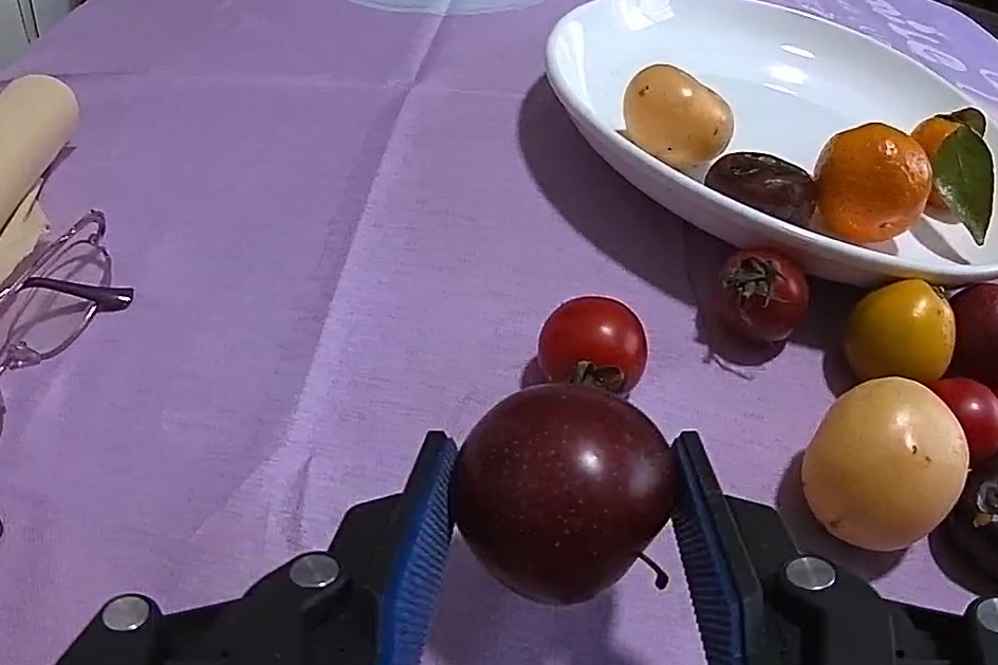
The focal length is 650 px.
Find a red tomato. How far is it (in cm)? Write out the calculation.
Position in the image: (593, 338)
Edge pixels: (540, 332), (647, 351)
Span in pixels = √((647 - 540)² + (351 - 332)²) = 109 px
Actual span ≈ 2.9 cm
Distance = focal length × actual span / span in pixels = 650 × 2.9 / 109 = 17.3 cm
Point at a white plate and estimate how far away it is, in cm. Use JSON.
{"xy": [799, 80], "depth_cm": 35.8}
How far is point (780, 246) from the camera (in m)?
0.200
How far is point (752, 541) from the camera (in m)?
0.085
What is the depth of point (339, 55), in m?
0.331
